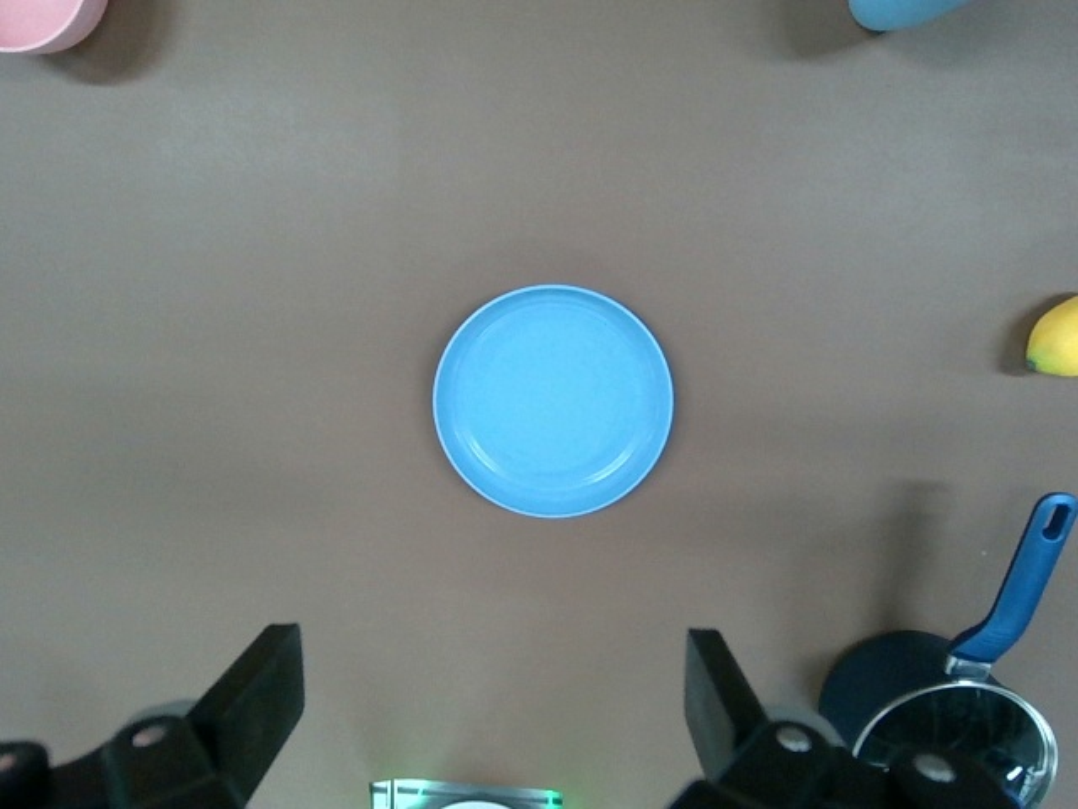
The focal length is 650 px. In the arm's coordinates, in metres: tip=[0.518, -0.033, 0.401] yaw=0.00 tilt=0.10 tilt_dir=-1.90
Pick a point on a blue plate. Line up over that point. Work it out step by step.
Blue plate: pixel (555, 403)
Spot straight below the gripper: (541, 377)
Error right in the image ≈ 0.012 m
Error up in the image ≈ -0.023 m
Image right, in the arm's axes = (cos(yaw), sin(yaw)) = (cos(0.00), sin(0.00)) = (1.000, 0.000)
Image up, in the arm's axes = (-sin(yaw), cos(yaw)) = (0.000, 1.000)
Move = error right × image right + error up × image up = 0.012 × (1.000, 0.000) + (-0.023) × (0.000, 1.000) = (0.012, -0.023) m
New position = tip + move = (0.518, -0.033) + (0.012, -0.023) = (0.530, -0.056) m
Distance to move = √(0.012² + (-0.023)²) = 0.026 m
Lined up before the move (within 0.02 m)? 0.026 ≥ 0.02, so no
